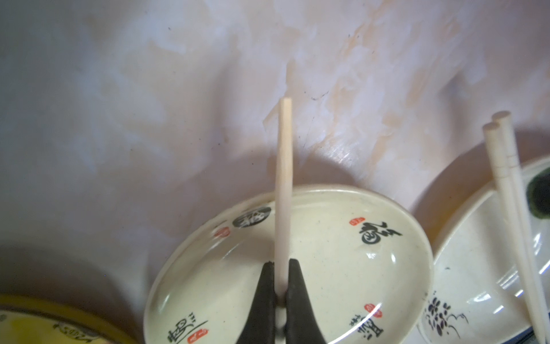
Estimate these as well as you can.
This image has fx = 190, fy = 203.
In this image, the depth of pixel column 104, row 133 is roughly 79 millimeters.
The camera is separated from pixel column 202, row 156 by 89 millimeters.
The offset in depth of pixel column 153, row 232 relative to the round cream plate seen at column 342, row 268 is -21 millimeters.
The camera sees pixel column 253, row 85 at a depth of 84 millimeters.
